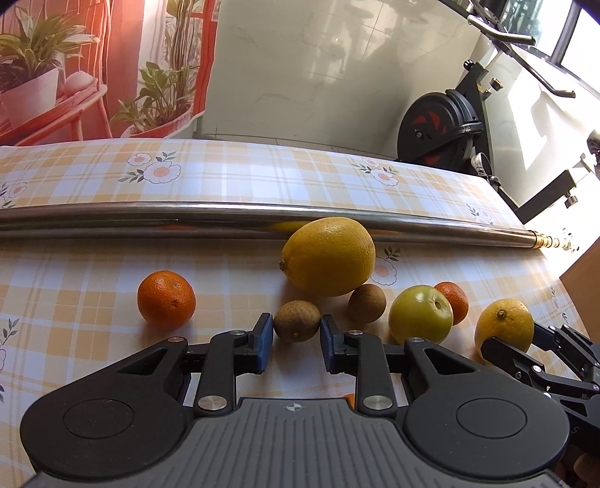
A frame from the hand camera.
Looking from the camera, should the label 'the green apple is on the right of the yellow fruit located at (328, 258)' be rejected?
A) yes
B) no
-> B) no
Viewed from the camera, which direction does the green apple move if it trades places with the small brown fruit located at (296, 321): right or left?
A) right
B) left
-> B) left
